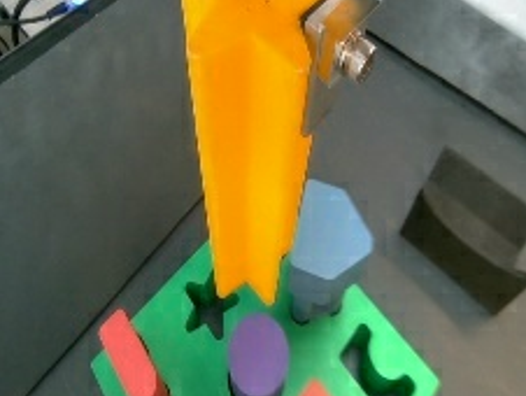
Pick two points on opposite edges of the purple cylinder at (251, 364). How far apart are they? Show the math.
Real size ~ 4.6 cm
Edges: (229, 364), (287, 364)
Size in the image = 287 - 229 = 58 px
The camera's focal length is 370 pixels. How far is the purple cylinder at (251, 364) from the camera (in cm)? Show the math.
Depth = focal length * real size / size in the image = 370 * 4.6 / 58 = 29.3 cm
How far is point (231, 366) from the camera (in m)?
0.289
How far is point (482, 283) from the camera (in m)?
0.392
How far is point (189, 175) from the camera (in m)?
0.466
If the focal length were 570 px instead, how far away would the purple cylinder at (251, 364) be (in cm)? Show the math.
Depth = focal length * real size / size in the image = 570 * 4.6 / 58 = 45.2 cm
